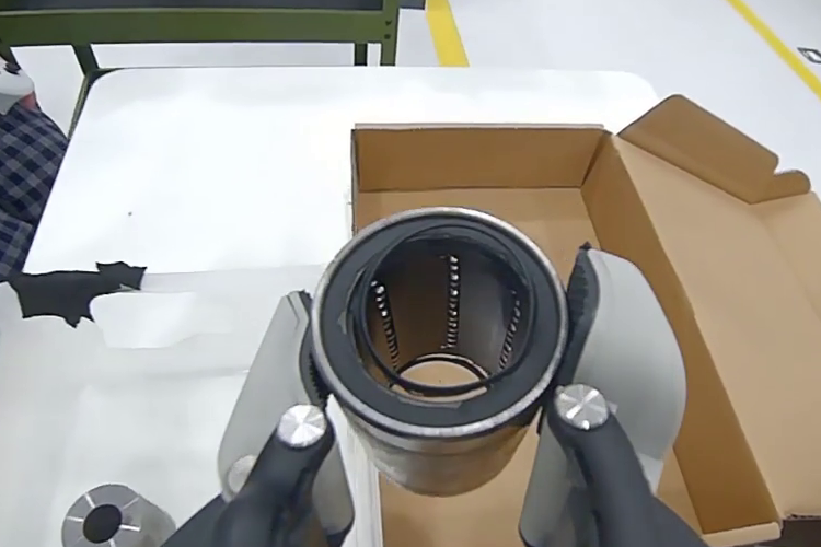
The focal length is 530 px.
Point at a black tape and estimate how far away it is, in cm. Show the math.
Pixel: (67, 291)
Endpoints: (20, 303), (139, 288)
Apparent size = √((139 − 20)² + (303 − 288)²) = 120 px
Real size ≈ 6.3 cm
Distance from the camera = focal length × real size ÷ apparent size = 530 × 6.3 ÷ 120 = 27.8 cm
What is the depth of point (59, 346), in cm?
30.2
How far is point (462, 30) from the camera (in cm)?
182.2
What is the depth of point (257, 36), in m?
0.869
